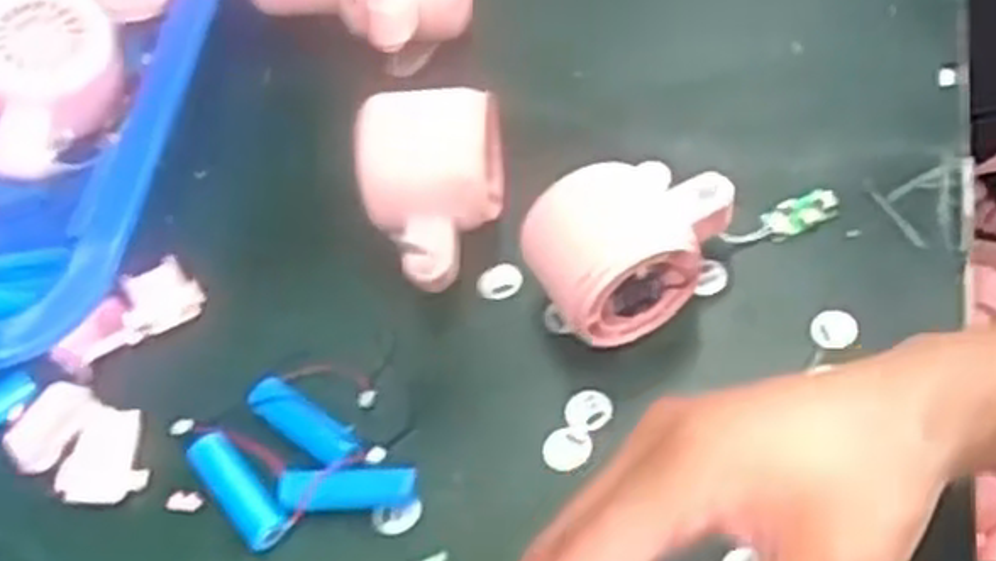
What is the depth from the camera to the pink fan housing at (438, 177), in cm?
48.5
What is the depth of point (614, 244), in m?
0.438
